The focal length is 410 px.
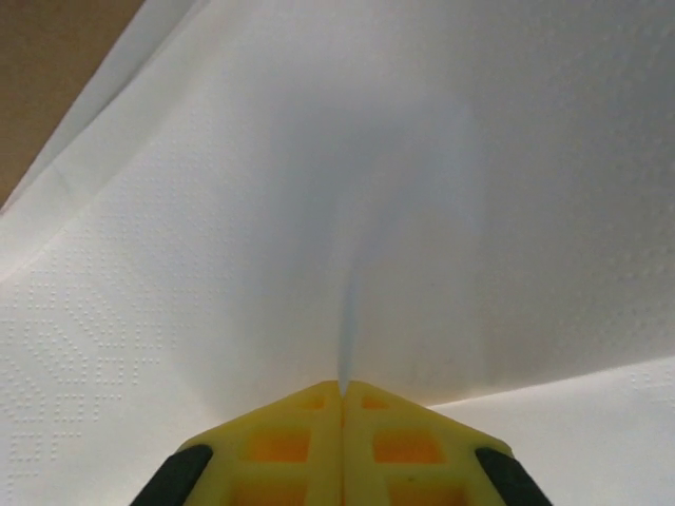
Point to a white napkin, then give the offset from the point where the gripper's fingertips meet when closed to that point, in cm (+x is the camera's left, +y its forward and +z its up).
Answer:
(369,211), offset (-0.6, 0.4, 4.4)

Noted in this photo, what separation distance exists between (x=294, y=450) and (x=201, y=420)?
41 millimetres

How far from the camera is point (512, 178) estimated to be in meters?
0.10

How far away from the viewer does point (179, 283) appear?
0.10 metres

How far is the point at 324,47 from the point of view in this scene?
0.286ft

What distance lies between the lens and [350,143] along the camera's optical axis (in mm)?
92

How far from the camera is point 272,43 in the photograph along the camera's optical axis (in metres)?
0.09

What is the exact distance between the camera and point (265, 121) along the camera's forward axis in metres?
0.09

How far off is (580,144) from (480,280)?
4.1cm

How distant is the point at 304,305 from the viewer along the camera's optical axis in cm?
10.0

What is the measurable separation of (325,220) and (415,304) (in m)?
0.03

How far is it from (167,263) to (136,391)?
1.31 inches

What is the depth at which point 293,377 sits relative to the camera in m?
0.10

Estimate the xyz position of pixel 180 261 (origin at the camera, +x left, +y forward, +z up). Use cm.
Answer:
(3.6, 9.5, -0.2)

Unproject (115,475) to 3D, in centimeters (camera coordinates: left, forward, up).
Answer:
(5.6, 10.2, -5.6)
